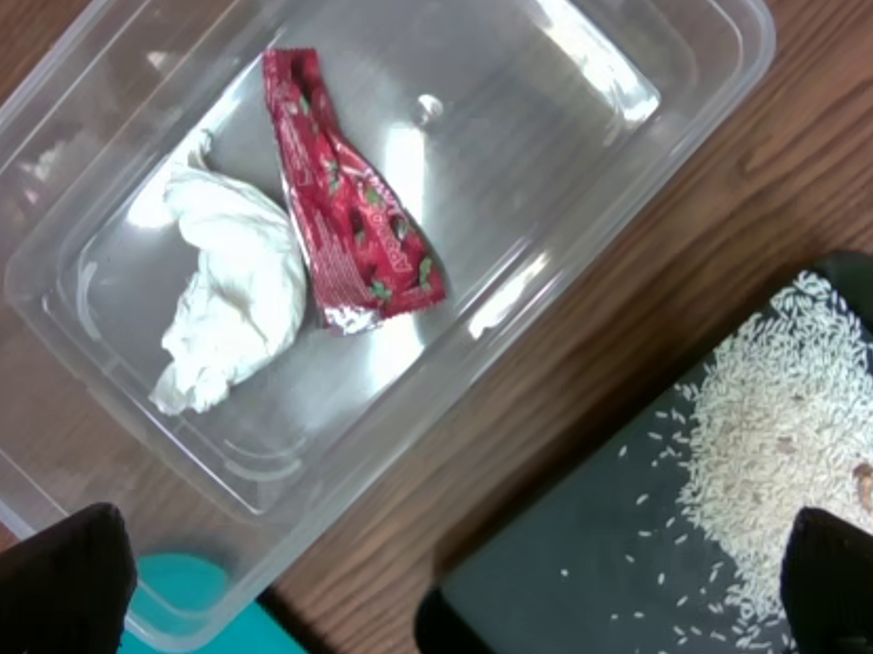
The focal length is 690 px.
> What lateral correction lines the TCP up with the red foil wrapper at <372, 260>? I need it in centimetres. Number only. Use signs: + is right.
-3.9
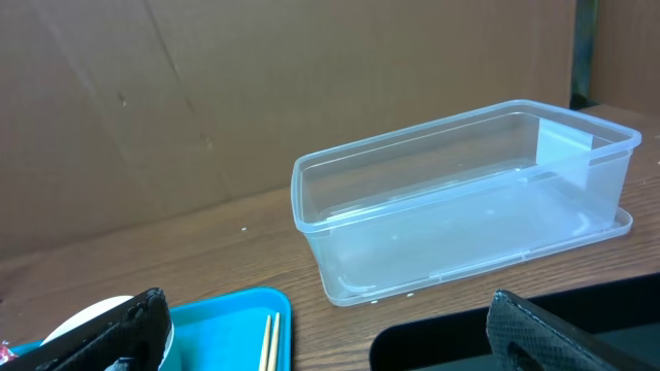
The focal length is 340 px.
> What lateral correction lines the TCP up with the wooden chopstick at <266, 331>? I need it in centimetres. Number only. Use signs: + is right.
-6.1
